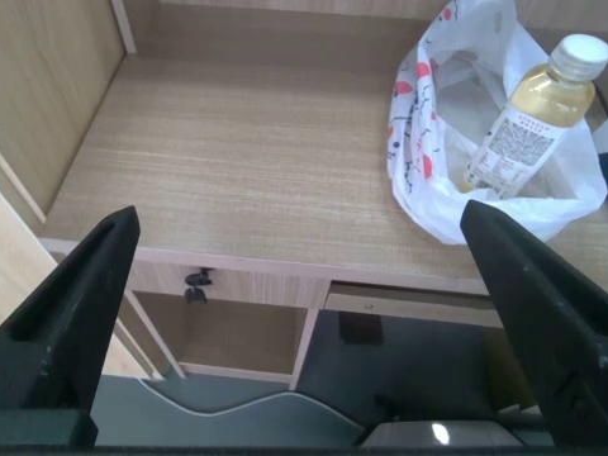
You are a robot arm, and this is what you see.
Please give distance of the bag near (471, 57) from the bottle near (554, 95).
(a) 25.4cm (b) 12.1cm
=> a
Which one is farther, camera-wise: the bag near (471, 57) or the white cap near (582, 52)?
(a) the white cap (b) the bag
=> b
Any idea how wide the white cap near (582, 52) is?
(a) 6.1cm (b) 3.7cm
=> b
